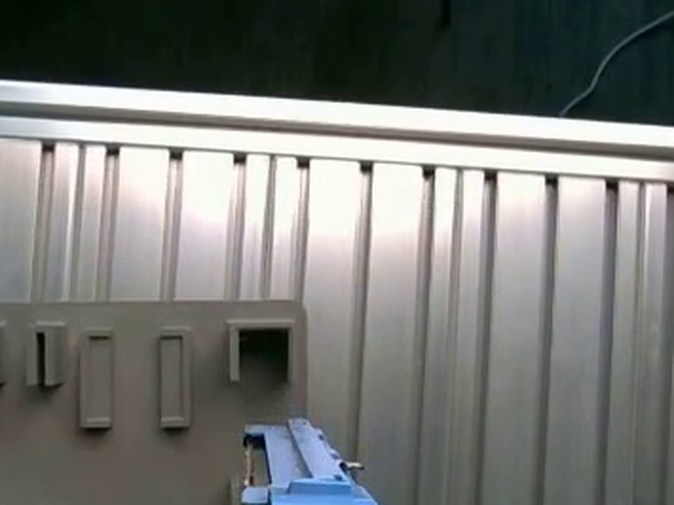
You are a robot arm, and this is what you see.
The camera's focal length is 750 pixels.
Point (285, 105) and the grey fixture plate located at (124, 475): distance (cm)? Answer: That's roughly 24.7 cm.
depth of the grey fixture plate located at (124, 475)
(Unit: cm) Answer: Somewhere near 43.1 cm.
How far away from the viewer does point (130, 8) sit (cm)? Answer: Estimated at 126.7 cm.
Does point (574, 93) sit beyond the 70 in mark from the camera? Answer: Nope.
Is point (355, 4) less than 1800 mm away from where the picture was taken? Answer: Yep.
